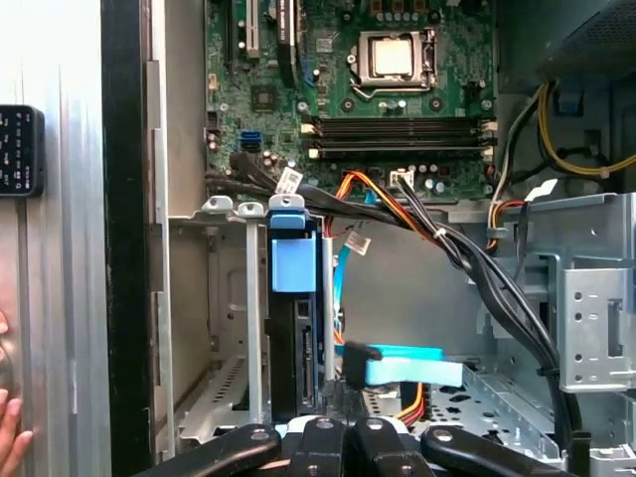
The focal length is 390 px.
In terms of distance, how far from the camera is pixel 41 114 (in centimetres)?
34.0

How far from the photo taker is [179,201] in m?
0.26

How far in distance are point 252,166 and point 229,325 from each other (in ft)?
0.49

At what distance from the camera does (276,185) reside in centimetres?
26.7

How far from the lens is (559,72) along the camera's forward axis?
30.1 centimetres

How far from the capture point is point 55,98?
0.35 m

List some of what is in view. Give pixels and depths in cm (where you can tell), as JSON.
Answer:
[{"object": "blue cable", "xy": [408, 373]}, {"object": "cage", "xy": [252, 318], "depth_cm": 19.7}, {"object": "disk", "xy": [295, 298], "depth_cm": 19.8}]

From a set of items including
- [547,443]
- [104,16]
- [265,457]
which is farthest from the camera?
[547,443]

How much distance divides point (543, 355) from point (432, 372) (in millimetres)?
121

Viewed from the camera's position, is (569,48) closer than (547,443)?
No

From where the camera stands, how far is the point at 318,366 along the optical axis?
0.667 feet

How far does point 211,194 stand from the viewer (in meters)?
0.32

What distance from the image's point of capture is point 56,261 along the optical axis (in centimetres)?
34.9

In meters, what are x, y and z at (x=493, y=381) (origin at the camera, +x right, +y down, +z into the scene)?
(0.144, 0.114, 0.321)

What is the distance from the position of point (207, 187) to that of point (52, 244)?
0.523 ft

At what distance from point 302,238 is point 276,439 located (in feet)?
0.34

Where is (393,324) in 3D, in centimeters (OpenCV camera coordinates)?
(6.8, 7.3, 35.5)

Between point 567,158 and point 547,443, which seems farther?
point 567,158
